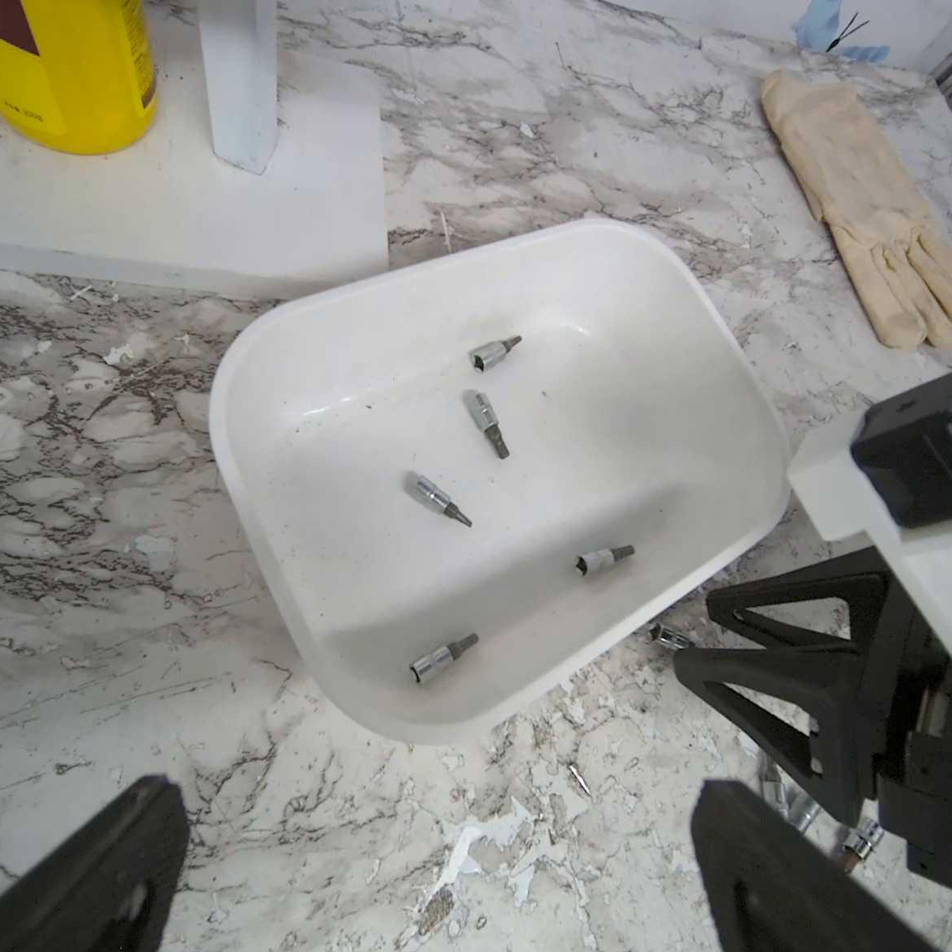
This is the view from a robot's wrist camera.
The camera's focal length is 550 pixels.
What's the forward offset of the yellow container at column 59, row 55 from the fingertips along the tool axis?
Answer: 20.0 cm
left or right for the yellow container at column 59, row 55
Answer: left
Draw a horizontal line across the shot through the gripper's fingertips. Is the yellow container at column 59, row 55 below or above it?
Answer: above
